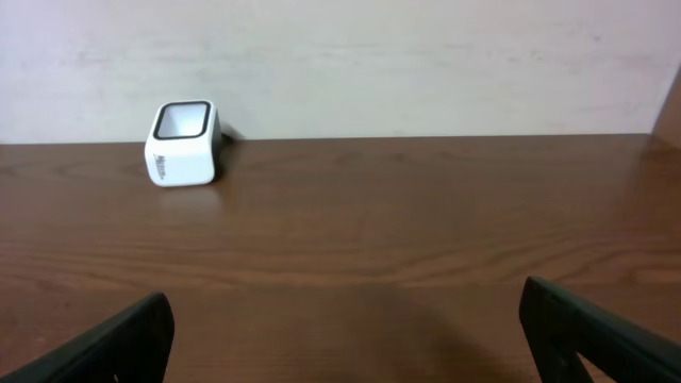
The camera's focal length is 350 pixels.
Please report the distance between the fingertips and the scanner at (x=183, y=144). 42.7cm.
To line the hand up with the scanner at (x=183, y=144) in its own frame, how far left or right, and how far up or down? Left: 20.7cm, down: 6.3cm.
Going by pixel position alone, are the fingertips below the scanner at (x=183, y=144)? Yes.
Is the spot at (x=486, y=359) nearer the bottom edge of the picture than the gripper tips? Yes.
